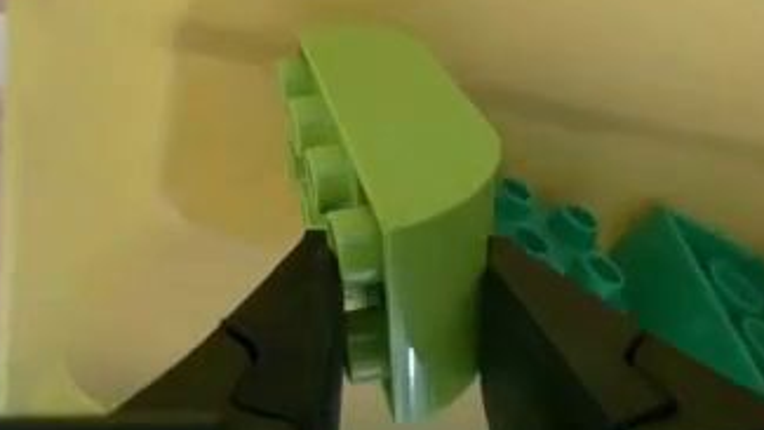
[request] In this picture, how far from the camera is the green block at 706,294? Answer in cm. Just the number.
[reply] 13.8
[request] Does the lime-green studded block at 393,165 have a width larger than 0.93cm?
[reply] yes
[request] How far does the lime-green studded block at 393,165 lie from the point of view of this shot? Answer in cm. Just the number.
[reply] 9.2
